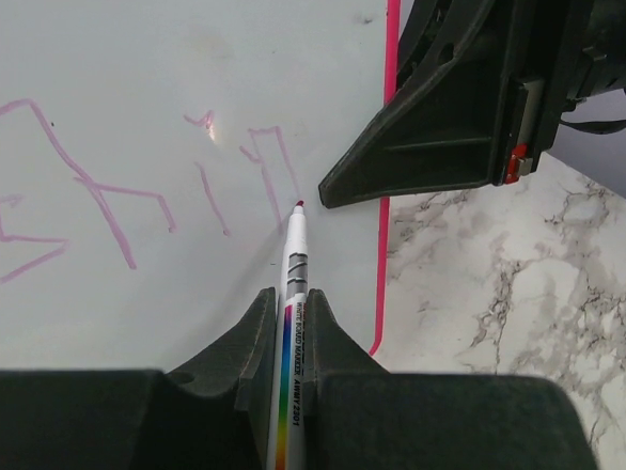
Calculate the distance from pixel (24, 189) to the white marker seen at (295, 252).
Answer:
The direct distance between pixel (24, 189) and the white marker seen at (295, 252) works out to 96mm.
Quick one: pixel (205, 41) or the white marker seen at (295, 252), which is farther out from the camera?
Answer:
Of the two, the white marker seen at (295, 252) and pixel (205, 41), the farther is the white marker seen at (295, 252).
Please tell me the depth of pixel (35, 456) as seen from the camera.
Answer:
Pixel (35, 456) has a depth from the camera of 31mm.
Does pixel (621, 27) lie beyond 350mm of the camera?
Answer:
No.
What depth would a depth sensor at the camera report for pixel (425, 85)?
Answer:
Pixel (425, 85) has a depth from the camera of 173mm.
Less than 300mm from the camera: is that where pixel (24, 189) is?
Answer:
Yes.
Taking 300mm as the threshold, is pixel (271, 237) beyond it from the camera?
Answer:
No.
